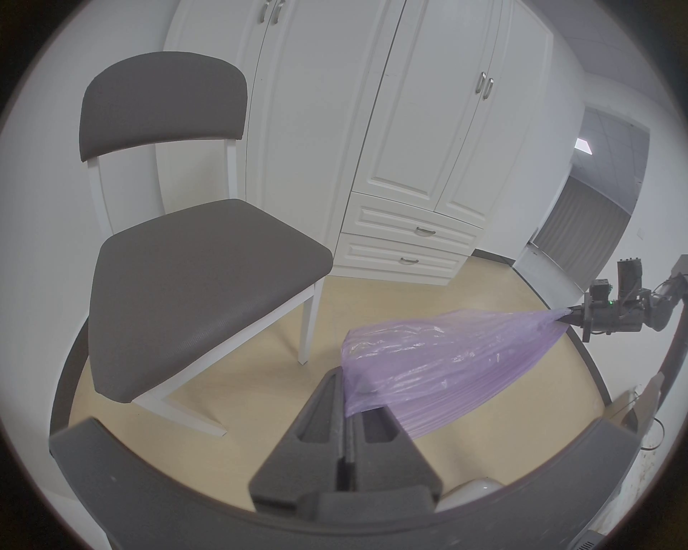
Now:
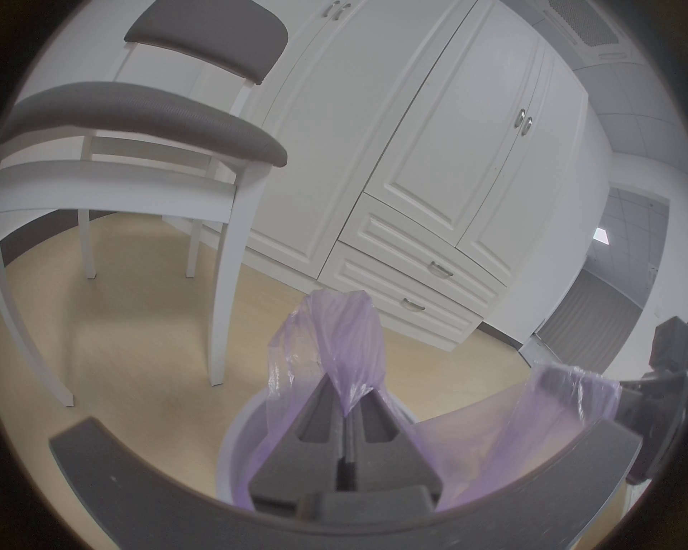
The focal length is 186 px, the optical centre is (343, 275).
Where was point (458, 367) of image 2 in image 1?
[454, 297]
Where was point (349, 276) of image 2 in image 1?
[356, 254]
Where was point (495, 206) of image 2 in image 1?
[463, 171]
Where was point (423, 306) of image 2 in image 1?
[417, 259]
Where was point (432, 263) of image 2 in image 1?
[417, 228]
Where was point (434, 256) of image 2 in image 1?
[417, 223]
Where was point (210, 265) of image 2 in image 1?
hidden
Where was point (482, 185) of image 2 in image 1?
[450, 157]
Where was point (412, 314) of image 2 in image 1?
[410, 267]
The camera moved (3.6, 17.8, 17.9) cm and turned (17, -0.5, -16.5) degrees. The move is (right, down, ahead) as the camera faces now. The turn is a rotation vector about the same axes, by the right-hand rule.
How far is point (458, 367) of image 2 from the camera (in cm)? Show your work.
Match in image 1: (454, 297)
Lens distortion: too large to triangulate
Estimated depth ≈ 78.5 cm
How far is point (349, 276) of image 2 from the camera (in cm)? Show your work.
Match in image 1: (356, 254)
Lens distortion: small
With the camera's turn undone = (356, 254) rotated by (-17, 0.5, 16.5) degrees = (355, 314)
Disparity in y = 314 - 276 = 38 px
Pixels from centre = 314 - 275 = 39 px
Depth = (focal length × move down - pixels from centre × move ahead) / disparity = (186 × 17.8 - 39 × 17.9) / 38 = (3310.8 - 698.1) / 38 = 2612.7 / 38 = 68.8 cm
